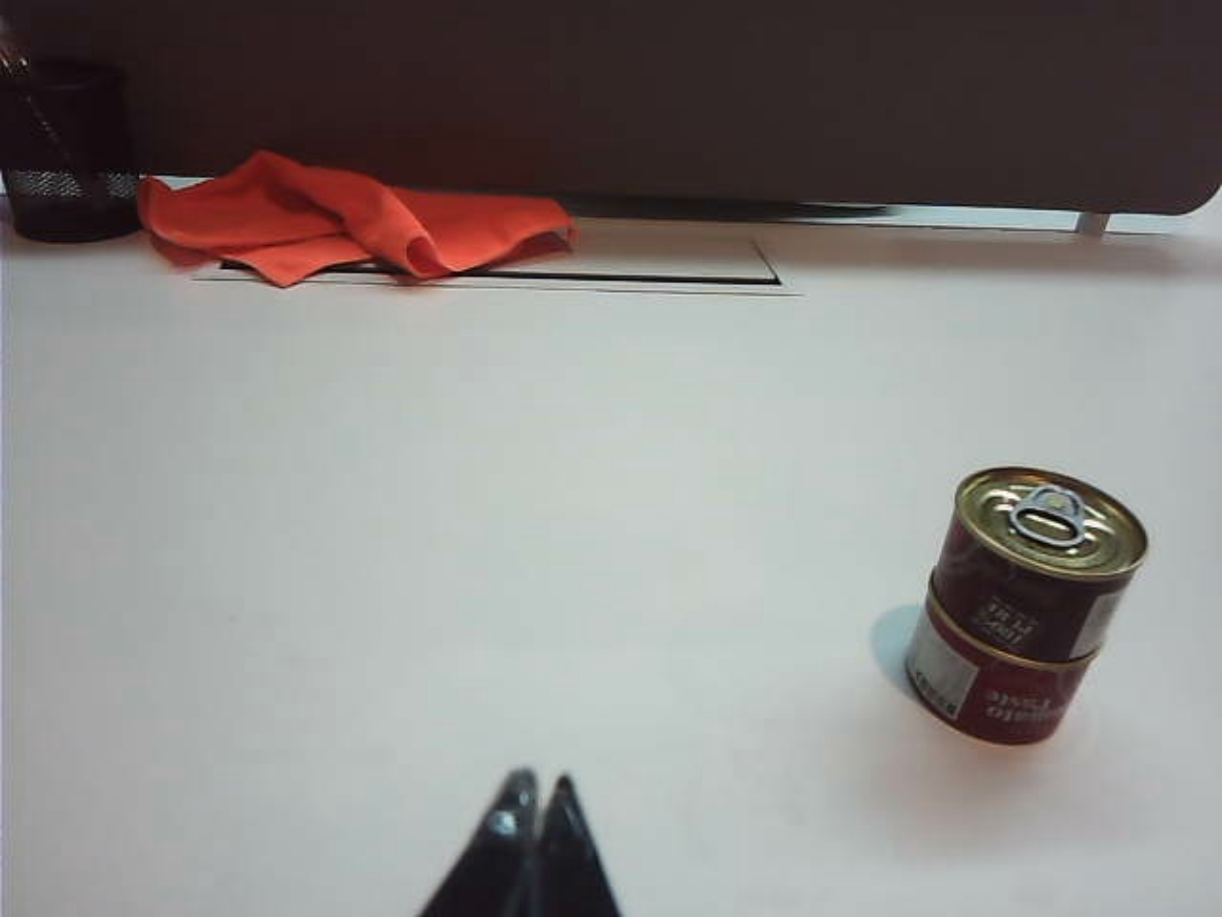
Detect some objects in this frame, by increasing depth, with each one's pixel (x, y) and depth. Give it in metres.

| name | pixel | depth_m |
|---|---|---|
| small tin can | [1033, 564] | 0.245 |
| small tin can | [986, 692] | 0.273 |
| black mesh pen holder | [69, 172] | 0.561 |
| red cloth | [283, 218] | 0.601 |

